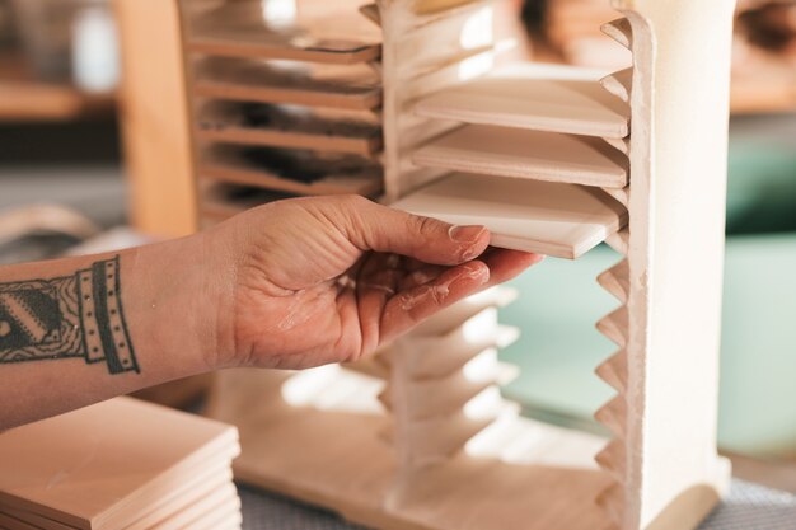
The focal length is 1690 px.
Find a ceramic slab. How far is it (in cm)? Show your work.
Location: (523, 211)
Opposite edges: (398, 201), (624, 224)
Span in the image = √((624 - 398)² + (224 - 201)²) = 227 px
Actual span ≈ 10.5 cm
Distance from the camera = focal length · actual span / span in the image = 1690 · 10.5 / 227 = 78.2 cm
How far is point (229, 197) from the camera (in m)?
0.919
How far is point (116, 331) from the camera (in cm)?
77.9
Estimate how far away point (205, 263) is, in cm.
78.3
